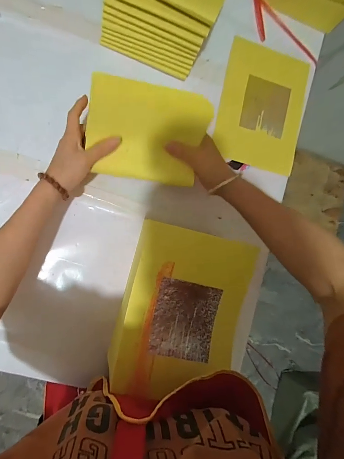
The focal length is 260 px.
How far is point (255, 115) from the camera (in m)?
0.480
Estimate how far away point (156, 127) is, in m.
0.358
